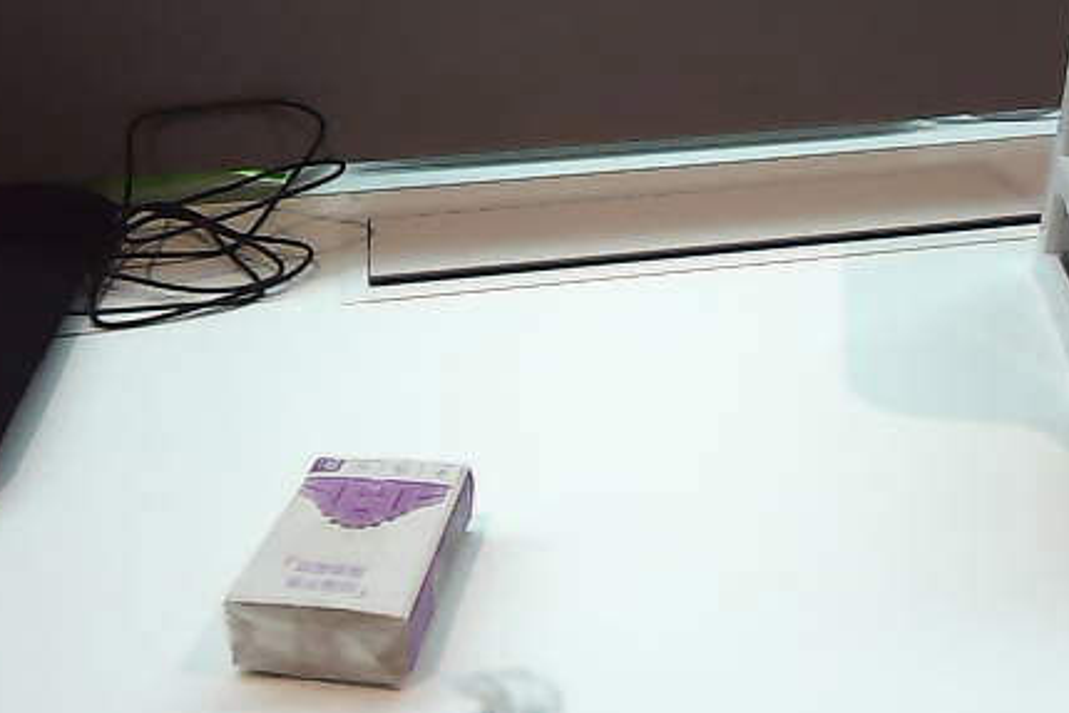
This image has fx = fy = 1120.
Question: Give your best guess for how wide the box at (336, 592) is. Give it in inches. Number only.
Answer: 2.2

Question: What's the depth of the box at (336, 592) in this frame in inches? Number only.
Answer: 12.8

